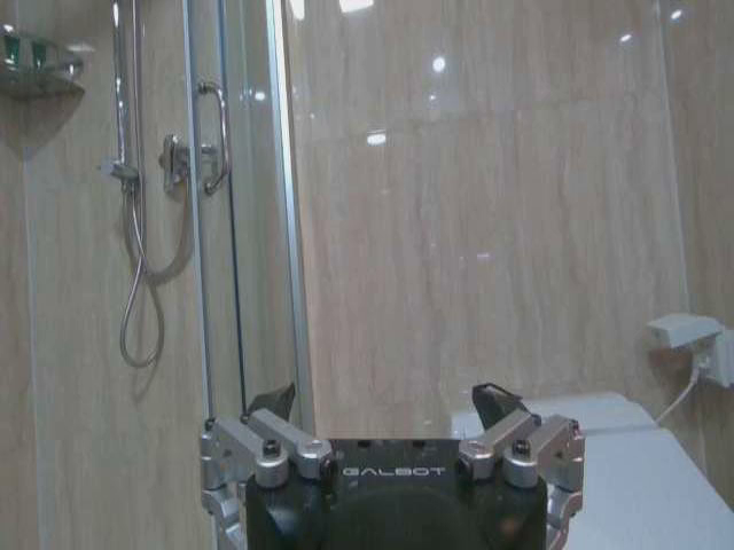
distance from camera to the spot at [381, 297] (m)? 1.077 meters
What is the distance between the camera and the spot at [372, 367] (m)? 1.059 meters
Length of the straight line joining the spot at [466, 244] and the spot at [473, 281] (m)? 0.082 meters
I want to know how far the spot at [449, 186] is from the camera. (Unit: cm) 109.2 centimeters
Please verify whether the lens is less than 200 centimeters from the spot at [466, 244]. yes
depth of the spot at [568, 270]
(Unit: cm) 105.1 centimeters
